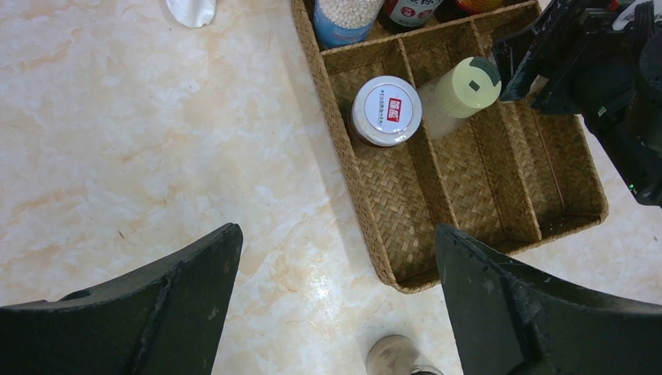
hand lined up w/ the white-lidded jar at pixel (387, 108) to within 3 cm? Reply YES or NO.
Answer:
NO.
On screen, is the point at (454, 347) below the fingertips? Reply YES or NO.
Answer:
YES.
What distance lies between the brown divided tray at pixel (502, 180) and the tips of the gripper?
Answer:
30.2 cm.
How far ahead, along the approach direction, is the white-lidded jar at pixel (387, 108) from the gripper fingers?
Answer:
16.3 cm.
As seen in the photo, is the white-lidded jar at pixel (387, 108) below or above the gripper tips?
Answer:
Above.
